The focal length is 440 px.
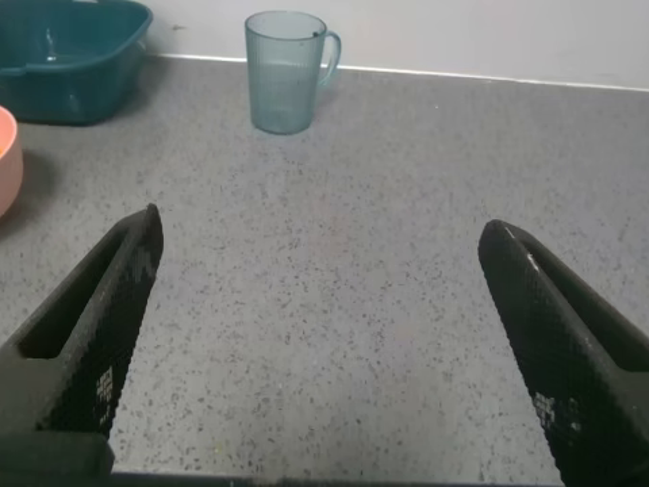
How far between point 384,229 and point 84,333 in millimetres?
343

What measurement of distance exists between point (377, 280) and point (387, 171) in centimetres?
15.6

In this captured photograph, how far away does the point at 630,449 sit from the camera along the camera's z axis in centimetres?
7.2

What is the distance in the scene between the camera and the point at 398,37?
2.034ft

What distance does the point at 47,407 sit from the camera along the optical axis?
0.205 ft

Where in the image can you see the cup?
[285,75]

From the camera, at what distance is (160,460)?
24.0 cm

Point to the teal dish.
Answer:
(37, 75)

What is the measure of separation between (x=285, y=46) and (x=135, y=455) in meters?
0.37

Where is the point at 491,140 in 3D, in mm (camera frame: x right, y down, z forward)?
(195, -122, 538)

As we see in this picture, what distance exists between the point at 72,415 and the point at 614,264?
1.459 feet

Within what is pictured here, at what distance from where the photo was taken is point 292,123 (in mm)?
490

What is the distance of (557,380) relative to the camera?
9.1 cm

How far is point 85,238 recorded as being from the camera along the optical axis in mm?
353

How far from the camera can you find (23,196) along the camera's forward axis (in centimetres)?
38.0

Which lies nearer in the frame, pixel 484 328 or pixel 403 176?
pixel 484 328

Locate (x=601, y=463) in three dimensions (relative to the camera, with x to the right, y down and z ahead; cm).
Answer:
(4.6, 3.7, 7.8)

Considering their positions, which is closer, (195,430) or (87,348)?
(87,348)

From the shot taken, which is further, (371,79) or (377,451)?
(371,79)
